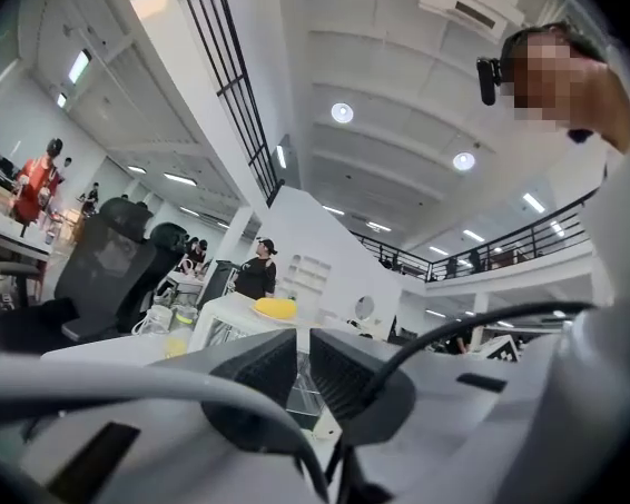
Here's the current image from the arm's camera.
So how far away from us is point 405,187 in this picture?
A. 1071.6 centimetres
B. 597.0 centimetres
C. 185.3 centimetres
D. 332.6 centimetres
B. 597.0 centimetres
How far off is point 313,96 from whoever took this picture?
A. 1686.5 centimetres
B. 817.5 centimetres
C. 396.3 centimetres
C. 396.3 centimetres
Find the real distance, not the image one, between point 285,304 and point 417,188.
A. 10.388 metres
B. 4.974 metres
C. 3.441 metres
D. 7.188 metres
D. 7.188 metres
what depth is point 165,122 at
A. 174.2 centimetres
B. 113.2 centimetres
A. 174.2 centimetres
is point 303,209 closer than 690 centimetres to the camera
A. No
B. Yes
B. Yes
